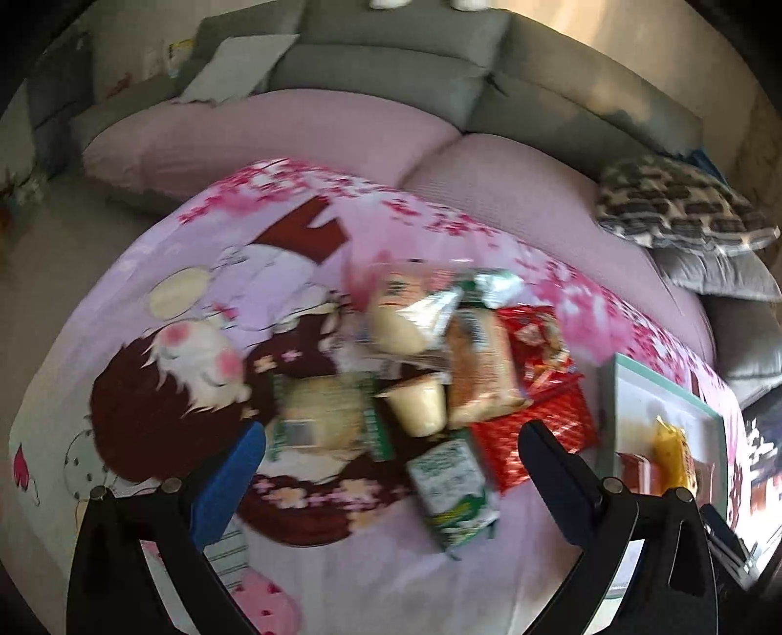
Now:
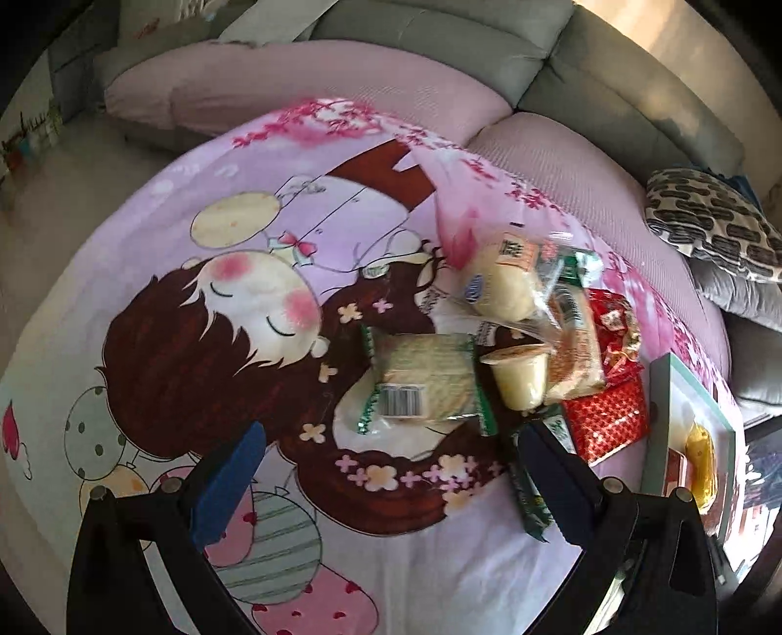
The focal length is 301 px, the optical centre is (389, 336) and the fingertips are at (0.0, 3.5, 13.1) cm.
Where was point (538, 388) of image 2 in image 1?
[432, 415]
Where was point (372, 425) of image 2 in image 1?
[282, 454]
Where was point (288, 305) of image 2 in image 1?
[218, 362]
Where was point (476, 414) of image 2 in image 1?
[369, 443]
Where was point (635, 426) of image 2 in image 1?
[574, 438]
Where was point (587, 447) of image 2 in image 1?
[504, 466]
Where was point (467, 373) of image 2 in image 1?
[356, 407]
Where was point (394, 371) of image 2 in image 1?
[292, 409]
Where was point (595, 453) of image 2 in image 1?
[517, 471]
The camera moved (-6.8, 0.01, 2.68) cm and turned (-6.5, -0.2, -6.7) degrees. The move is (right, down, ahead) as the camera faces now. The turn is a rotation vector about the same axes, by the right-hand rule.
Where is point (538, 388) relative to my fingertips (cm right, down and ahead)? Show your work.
In image 1: (432, 415)
Lens distortion: too large to triangulate
Estimated depth ≈ 16.9 cm
Right of the camera ≈ 9.2 cm
Down from the camera ≈ 3.2 cm
From the fingertips = (right, down, depth) - fingertips = (9.2, 3.2, 16.9) - (0.0, 3.5, 13.1) = (9.2, -0.3, 3.8) cm
Would the fingertips close on that exact spot? no
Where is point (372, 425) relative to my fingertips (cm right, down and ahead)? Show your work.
In image 1: (282, 454)
Lens distortion: too large to triangulate
Estimated depth ≈ 16.1 cm
Right of the camera ≈ -1.0 cm
Down from the camera ≈ 4.9 cm
From the fingertips = (right, down, depth) - fingertips = (-1.0, 4.9, 16.1) - (0.0, 3.5, 13.1) = (-1.0, 1.4, 3.0) cm
Would the fingertips close on that exact spot? no
